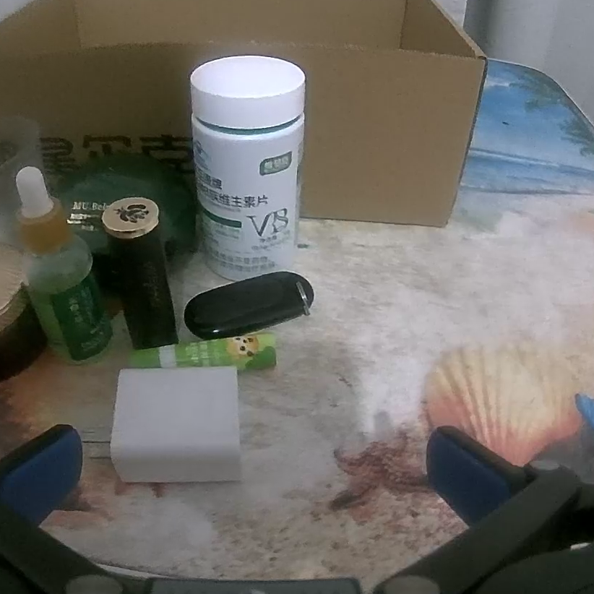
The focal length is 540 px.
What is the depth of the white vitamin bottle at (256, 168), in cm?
26.0
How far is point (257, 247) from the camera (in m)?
0.27
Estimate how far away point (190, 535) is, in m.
0.19
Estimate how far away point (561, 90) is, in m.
0.53
